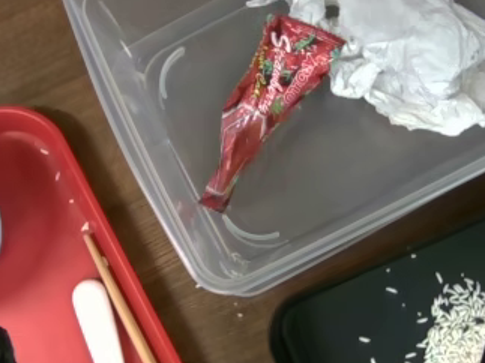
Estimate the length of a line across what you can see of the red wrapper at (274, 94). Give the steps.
True size ≈ 13.3 cm
Opposite edges: (216, 210), (309, 25)
Apparent size = sqrt((309 - 216)^2 + (210 - 25)^2) = 207 px
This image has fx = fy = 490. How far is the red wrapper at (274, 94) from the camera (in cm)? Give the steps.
Depth = focal length * true size / apparent size = 490 * 13.3 / 207 = 31.5 cm
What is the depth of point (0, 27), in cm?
35.6
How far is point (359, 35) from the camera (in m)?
0.296
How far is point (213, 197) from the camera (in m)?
0.309
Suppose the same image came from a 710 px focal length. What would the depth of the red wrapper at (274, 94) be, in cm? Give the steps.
Depth = focal length * true size / apparent size = 710 * 13.3 / 207 = 45.6 cm
